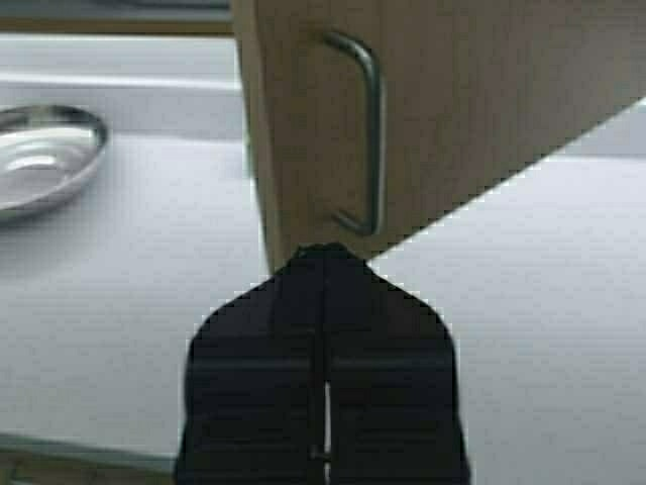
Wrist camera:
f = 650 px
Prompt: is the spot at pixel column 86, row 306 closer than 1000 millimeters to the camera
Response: yes

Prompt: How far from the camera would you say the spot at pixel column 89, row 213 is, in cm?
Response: 85.5 centimeters

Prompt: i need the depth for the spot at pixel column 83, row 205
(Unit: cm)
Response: 86.9 centimeters

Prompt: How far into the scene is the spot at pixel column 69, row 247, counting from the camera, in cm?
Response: 80.7 centimeters

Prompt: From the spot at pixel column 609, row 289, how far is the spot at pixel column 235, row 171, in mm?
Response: 513 millimeters

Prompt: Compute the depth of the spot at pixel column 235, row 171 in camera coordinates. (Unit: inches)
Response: 36.1 inches

